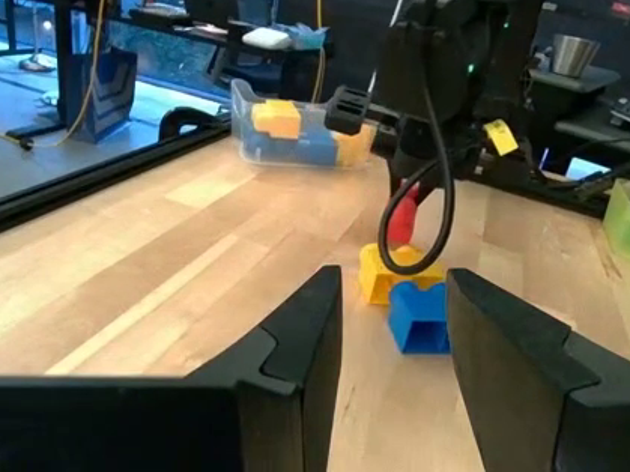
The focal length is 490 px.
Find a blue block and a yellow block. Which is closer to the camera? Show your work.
Blue block: at (418, 307), depth ≈ 36.5 cm
Yellow block: at (275, 116), depth ≈ 61.6 cm
Depths: 36.5 < 61.6
Answer: blue block
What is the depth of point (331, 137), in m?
0.65
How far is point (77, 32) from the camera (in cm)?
260.2
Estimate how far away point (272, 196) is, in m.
0.57
